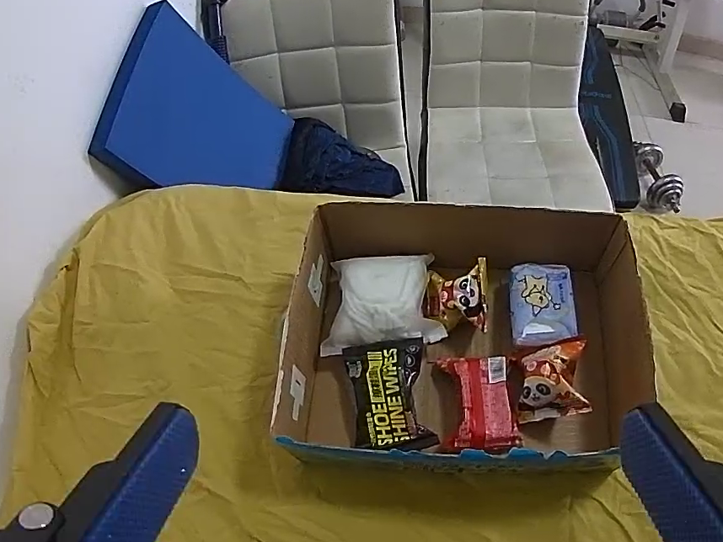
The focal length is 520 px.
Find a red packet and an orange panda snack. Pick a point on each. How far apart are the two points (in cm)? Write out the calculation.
Red packet: pixel (488, 425), depth ≈ 48.7 cm
Orange panda snack: pixel (549, 395), depth ≈ 48.0 cm
Gap in the image plane ≈ 6.7 cm
Depth gap = 48.7 - 48.0 = 0.7 cm
Total distance = √(gap in the image plane² + depth gap²) = √(6.7² + 0.7²) = 6.7 cm
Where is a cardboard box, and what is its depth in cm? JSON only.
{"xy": [315, 406], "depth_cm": 53.5}
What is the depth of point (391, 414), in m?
0.499
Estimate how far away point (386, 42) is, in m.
1.031
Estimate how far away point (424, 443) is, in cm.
48.5
